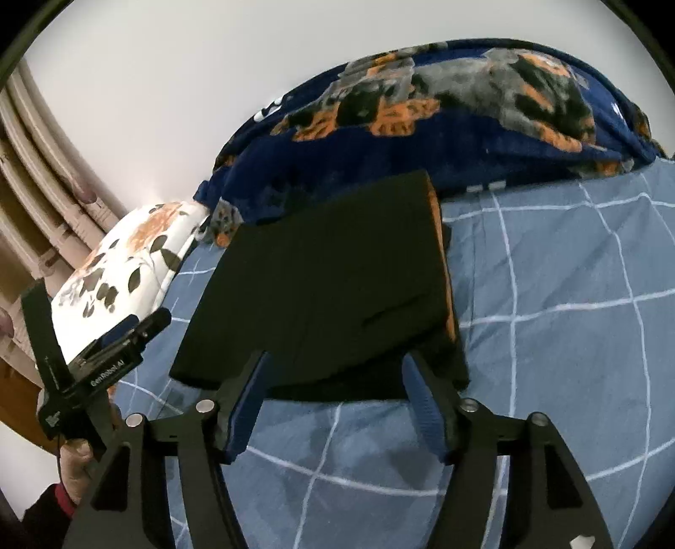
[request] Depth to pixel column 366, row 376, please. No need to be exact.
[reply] Roughly 16 cm.
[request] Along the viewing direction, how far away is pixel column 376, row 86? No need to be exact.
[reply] Roughly 25 cm.
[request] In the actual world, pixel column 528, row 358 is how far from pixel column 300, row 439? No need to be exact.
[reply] Roughly 18 cm.
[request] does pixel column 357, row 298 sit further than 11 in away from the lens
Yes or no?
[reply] No.
